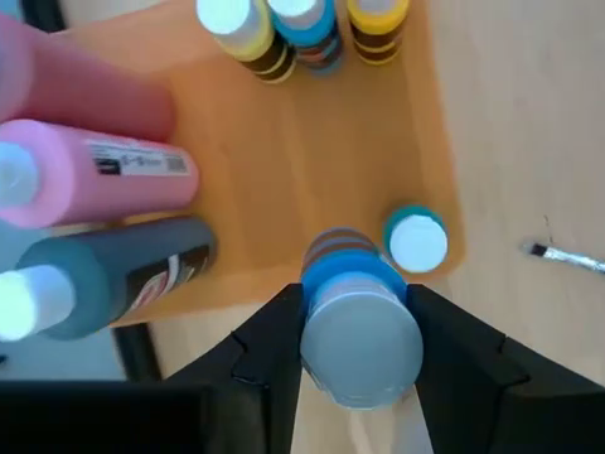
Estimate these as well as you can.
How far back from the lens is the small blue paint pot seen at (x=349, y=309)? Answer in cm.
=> It's roughly 8.9 centimeters from the lens.
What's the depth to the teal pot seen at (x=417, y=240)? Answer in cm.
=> The teal pot seen at (x=417, y=240) sits about 19.2 centimeters away.
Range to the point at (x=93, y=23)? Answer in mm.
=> The camera is 313 millimeters from the point at (x=93, y=23).
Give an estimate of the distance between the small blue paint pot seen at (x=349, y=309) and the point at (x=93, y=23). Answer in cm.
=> Around 33.0 centimeters, point to point.
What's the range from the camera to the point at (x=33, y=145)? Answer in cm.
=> 17.8 centimeters or so.
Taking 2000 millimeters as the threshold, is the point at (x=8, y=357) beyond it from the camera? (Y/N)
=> N
